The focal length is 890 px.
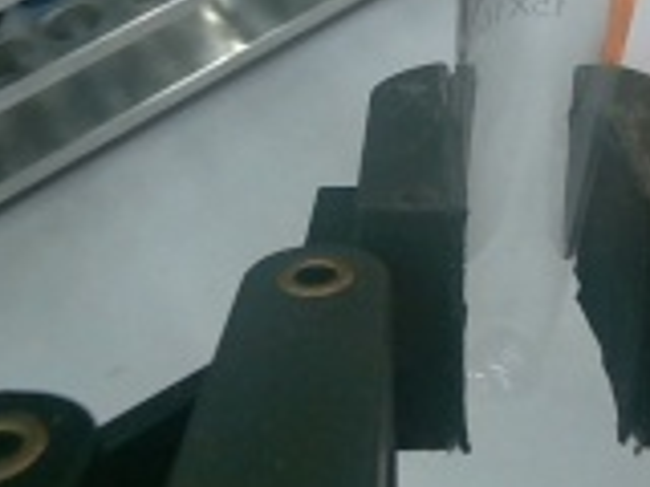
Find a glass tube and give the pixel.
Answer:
[550,30]

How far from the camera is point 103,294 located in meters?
0.269

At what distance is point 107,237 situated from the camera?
28.2 cm

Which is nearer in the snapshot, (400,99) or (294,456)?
(294,456)

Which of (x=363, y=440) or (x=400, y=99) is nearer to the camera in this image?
(x=363, y=440)

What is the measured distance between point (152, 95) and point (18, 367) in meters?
0.096

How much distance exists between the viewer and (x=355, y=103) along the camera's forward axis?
0.973 ft

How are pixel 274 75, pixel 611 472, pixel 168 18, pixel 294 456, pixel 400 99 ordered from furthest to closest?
pixel 274 75 > pixel 168 18 > pixel 611 472 > pixel 400 99 > pixel 294 456

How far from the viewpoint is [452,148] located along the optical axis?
0.085 m

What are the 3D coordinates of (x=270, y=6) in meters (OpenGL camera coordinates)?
(-0.019, 0.084, -0.309)

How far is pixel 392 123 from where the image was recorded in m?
0.090

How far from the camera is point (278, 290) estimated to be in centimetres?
7.3

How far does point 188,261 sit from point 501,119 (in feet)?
0.649

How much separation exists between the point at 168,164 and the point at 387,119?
0.214 meters

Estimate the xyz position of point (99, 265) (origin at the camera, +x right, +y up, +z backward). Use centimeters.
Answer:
(-6.5, -0.6, -27.6)

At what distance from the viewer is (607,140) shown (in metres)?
0.084

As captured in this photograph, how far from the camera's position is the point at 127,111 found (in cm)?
29.8

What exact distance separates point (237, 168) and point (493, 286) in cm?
20.1
